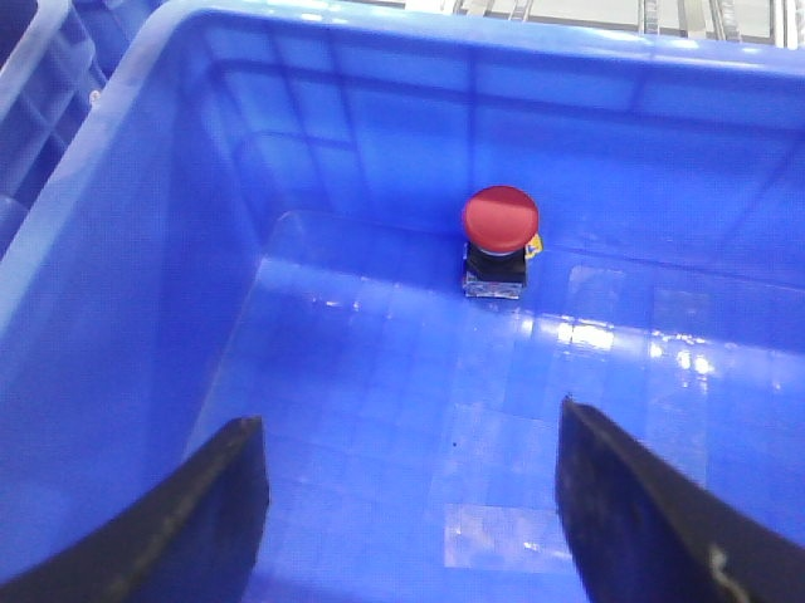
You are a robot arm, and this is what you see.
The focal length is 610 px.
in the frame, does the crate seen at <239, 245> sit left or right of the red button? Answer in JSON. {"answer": "left"}
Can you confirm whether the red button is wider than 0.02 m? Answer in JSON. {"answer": true}
